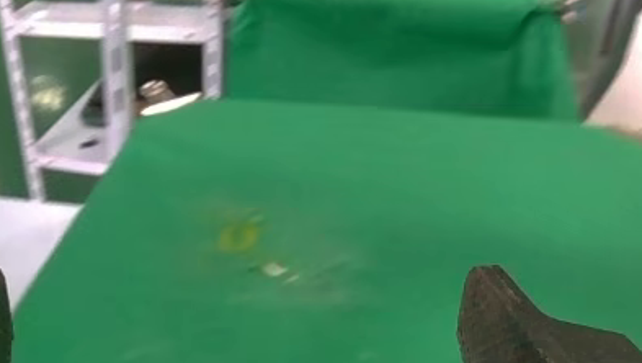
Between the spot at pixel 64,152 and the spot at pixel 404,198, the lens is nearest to the spot at pixel 404,198.
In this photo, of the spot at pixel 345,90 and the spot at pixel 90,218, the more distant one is the spot at pixel 345,90.
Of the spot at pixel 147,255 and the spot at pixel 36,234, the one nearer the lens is the spot at pixel 147,255.
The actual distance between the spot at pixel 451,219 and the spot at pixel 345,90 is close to 23.7 in.
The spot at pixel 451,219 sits 25.8 in from the camera.
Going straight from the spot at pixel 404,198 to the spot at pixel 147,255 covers 9.6 in.
